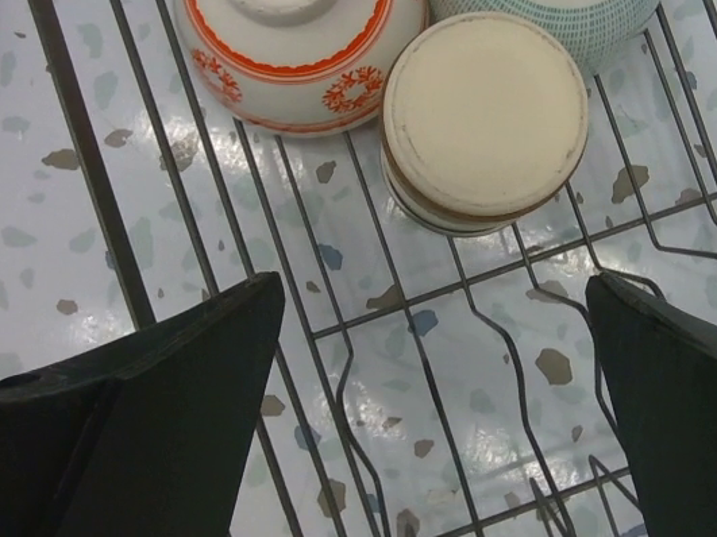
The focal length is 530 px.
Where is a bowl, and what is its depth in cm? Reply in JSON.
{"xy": [301, 3], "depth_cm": 18.6}
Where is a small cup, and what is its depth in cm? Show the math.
Location: (485, 112)
Edges: (382, 126), (586, 121)
Size in pixels = √((586 - 382)² + (126 - 121)²) = 204 px
Actual size ≈ 6.3 cm
Depth = focal length × actual size / size in pixels = 530 × 6.3 / 204 = 16.4 cm
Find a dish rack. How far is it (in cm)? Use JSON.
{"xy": [527, 252], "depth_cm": 27.2}
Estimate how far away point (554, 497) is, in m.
0.271
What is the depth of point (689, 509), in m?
0.090
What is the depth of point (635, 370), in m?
0.114
